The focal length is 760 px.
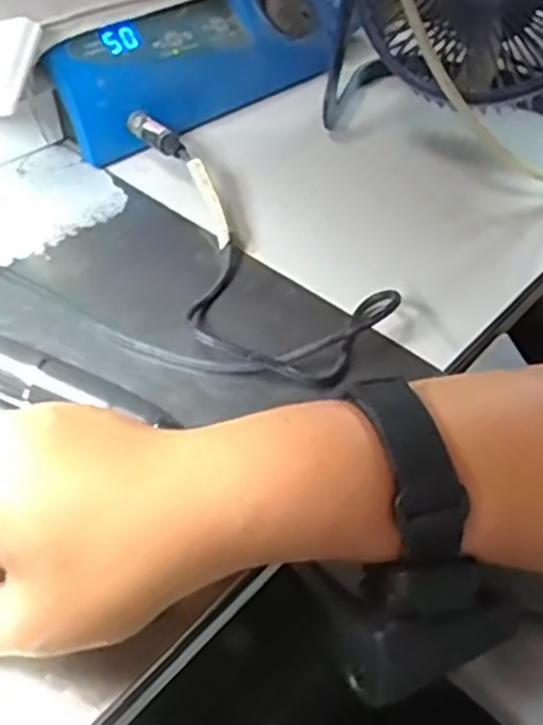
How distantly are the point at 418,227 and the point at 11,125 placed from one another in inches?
10.77

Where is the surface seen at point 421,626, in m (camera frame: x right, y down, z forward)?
(0.054, 0.095, 0.276)

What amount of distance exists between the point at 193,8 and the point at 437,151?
0.663ft

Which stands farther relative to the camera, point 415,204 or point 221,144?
point 221,144

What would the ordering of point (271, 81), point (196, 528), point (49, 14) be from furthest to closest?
1. point (271, 81)
2. point (49, 14)
3. point (196, 528)

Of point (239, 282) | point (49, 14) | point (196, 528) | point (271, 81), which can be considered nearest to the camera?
point (196, 528)

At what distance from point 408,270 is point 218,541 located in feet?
0.758

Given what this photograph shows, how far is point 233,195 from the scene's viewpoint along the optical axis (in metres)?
0.486

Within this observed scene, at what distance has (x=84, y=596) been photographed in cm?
24.8

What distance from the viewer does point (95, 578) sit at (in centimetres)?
24.7

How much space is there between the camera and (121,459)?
0.851 feet

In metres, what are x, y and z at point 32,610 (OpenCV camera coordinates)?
(-0.078, 0.081, 0.252)

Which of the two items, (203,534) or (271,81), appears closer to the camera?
(203,534)

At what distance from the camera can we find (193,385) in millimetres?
376

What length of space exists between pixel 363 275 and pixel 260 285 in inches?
2.35

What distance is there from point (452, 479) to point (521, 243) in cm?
22.1

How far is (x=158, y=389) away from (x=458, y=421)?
154mm

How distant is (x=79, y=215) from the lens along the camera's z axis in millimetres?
471

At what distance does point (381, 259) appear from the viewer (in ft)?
1.447

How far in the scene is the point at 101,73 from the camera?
0.487 metres

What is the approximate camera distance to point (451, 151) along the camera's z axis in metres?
0.528

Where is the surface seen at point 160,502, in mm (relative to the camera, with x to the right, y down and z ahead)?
(-36, 45, 250)
